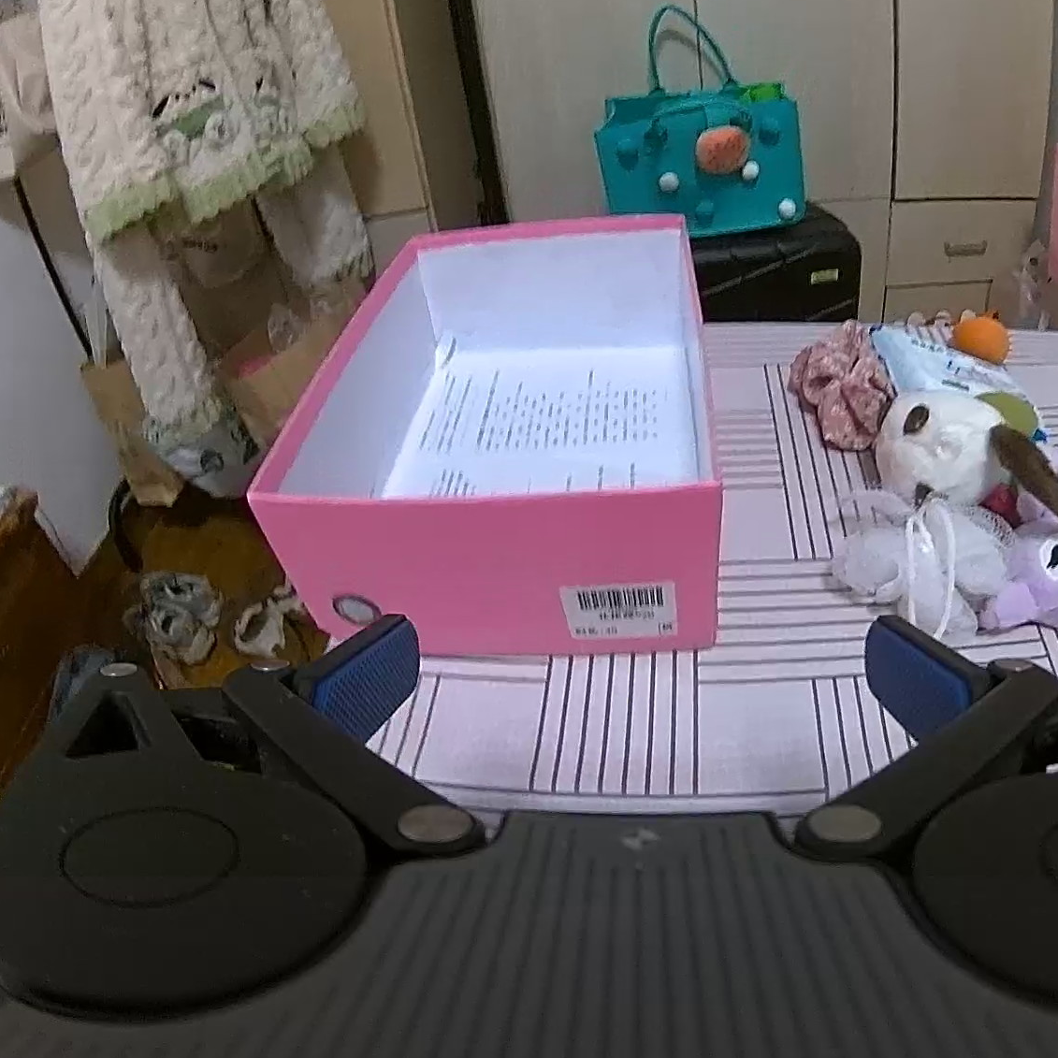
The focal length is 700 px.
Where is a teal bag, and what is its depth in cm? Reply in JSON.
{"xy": [717, 157], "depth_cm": 92.0}
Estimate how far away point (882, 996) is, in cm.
3.7
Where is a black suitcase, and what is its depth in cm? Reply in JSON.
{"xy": [801, 271], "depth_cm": 103.4}
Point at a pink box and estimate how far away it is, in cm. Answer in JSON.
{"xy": [494, 466], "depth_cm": 44.8}
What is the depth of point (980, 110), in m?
1.077
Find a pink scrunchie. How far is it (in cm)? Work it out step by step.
Pixel: (837, 377)
Opposite edges: (815, 412), (885, 365)
Span in the image = sqrt((885 - 815)**2 + (412 - 365)**2) = 84 px
Real span ~ 5.5 cm
Distance = focal length * real span / span in the image = 700 * 5.5 / 84 = 45.8 cm
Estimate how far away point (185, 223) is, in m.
0.781
